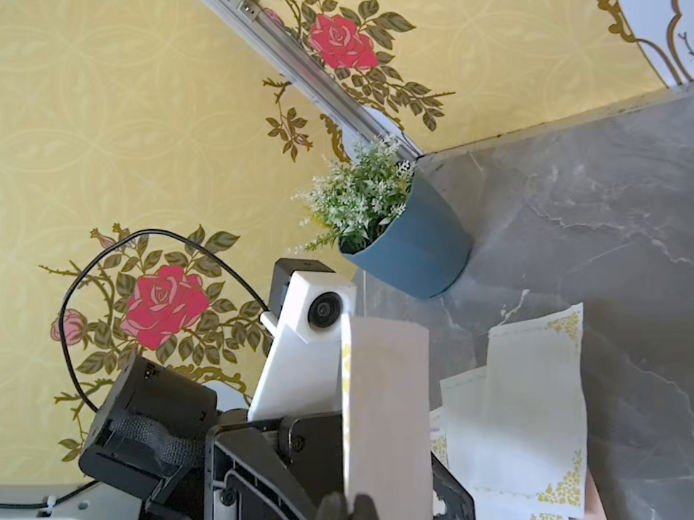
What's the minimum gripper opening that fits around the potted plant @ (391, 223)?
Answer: 0.126 meters
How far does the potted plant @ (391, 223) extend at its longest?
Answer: 0.190 meters
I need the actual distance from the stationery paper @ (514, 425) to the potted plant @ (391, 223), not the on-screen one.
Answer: 0.223 meters
